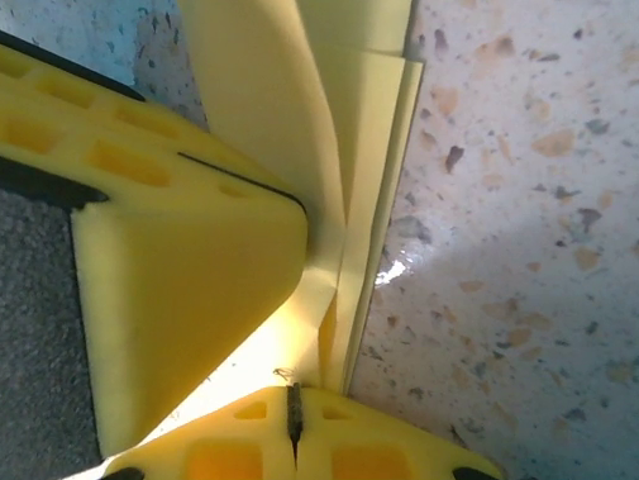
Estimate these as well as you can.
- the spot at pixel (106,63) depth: 10.3 cm.
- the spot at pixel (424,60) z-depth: 6.7 cm.
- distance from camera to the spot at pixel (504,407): 7.3 cm.
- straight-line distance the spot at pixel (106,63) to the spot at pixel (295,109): 5.3 cm.
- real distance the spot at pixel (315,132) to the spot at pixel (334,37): 1.4 cm.
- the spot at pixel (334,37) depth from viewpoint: 7.1 cm.
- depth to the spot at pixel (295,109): 7.7 cm.
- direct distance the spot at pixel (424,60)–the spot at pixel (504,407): 5.0 cm.
